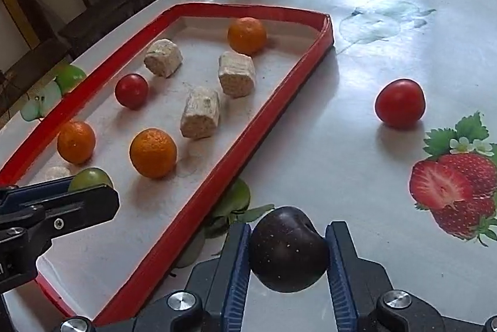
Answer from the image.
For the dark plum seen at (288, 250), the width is 1.0 inches.
